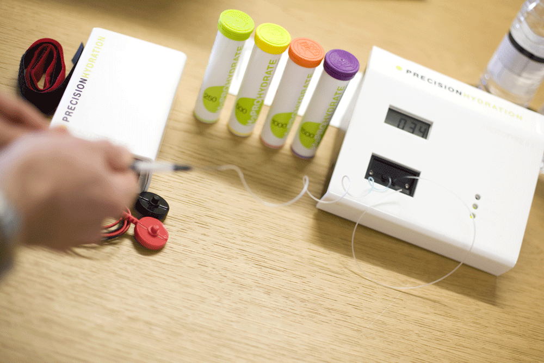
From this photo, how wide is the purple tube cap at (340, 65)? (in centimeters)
Around 3.5 cm, I'd say.
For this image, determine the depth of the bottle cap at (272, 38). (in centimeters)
Around 52.7 cm.
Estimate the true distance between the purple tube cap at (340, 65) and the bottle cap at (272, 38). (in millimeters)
Somewhere around 71 mm.
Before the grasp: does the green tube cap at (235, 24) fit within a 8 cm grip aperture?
yep
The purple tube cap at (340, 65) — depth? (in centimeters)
About 53.3 cm.
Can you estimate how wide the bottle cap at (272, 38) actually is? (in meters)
Roughly 0.034 m.
